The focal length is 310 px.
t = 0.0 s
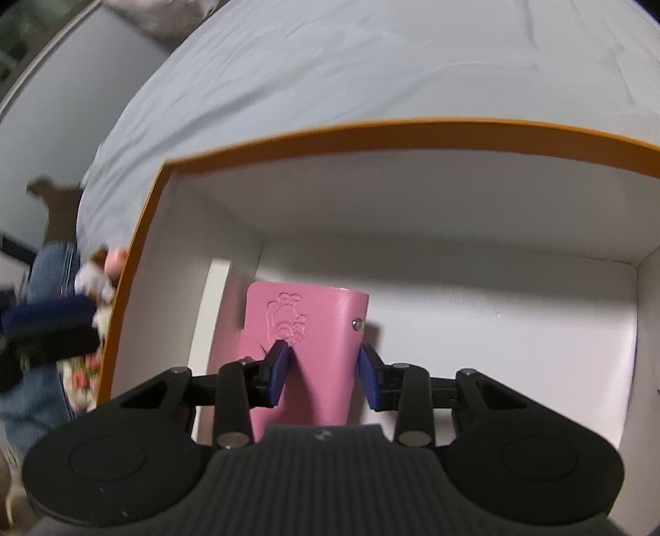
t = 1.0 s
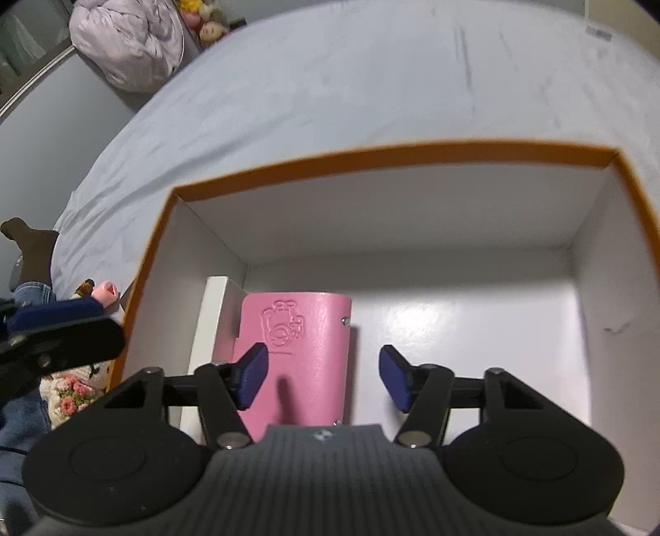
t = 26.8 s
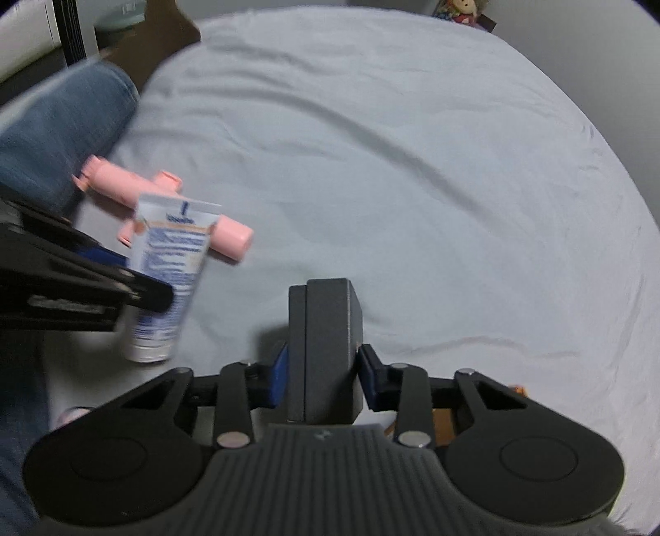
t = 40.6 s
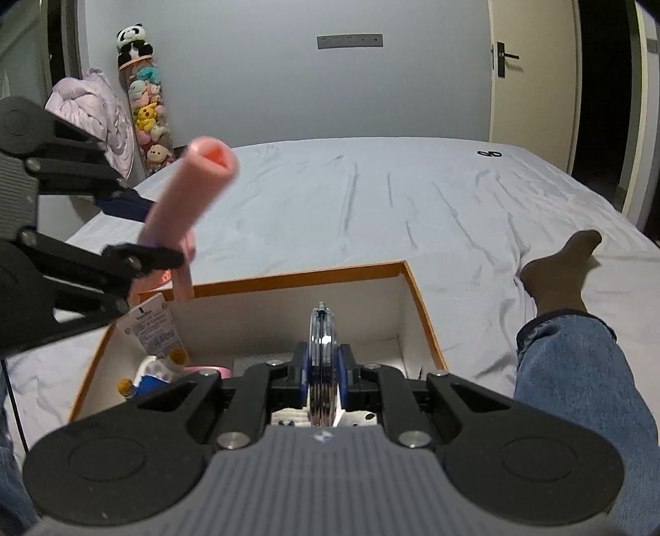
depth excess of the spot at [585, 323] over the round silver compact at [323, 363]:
8.9 centimeters
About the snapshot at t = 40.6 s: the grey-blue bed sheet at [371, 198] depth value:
65.6 centimeters
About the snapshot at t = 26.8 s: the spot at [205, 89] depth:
29.7 centimeters
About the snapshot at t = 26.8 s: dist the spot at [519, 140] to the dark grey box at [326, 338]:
48.2 centimeters
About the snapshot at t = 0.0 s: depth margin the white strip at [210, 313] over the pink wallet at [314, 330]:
4.0 centimeters
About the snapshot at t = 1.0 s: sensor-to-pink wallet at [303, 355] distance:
15.7 centimeters
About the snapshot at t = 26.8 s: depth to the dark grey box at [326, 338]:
12.8 centimeters
